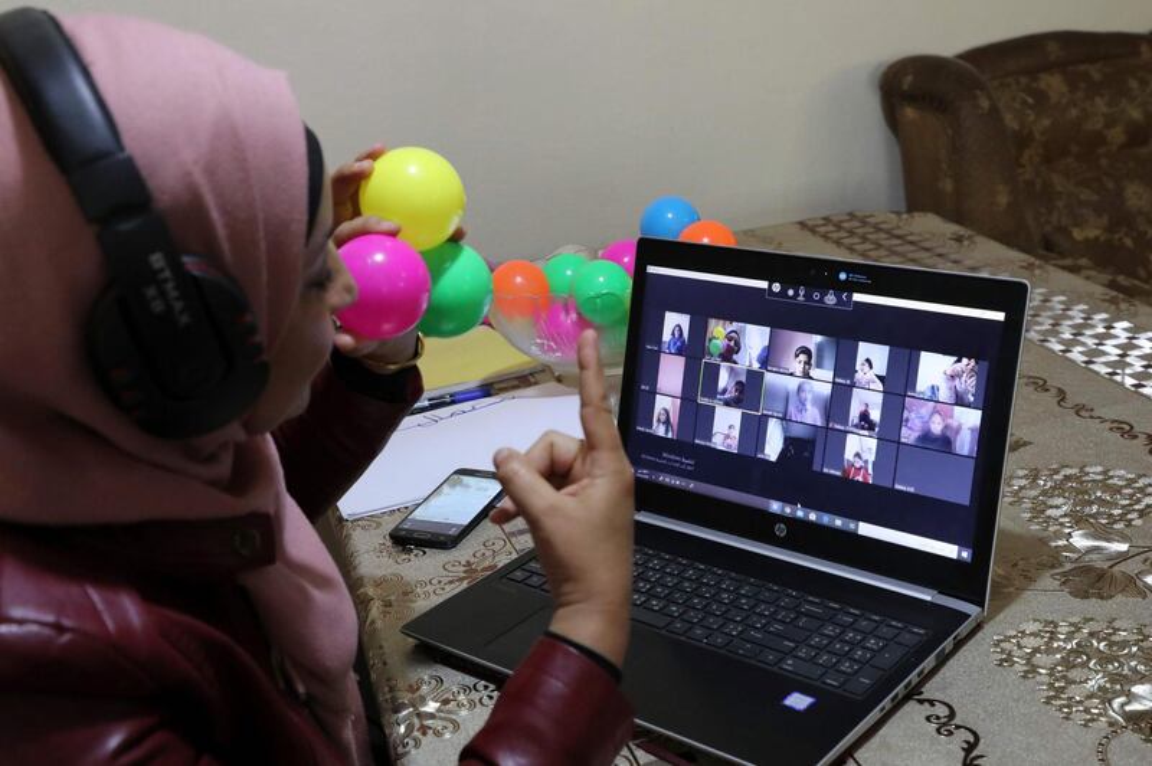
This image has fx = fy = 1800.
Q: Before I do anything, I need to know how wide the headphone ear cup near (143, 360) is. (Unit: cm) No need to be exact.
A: ~9cm
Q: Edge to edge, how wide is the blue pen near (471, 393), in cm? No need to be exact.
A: ~1cm
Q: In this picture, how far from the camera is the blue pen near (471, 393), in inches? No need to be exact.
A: ~62in
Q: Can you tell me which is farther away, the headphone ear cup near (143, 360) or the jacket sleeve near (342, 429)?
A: The jacket sleeve
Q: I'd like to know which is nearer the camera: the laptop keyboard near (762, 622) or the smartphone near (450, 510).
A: The laptop keyboard
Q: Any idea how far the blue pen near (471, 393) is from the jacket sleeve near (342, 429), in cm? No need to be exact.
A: ~30cm
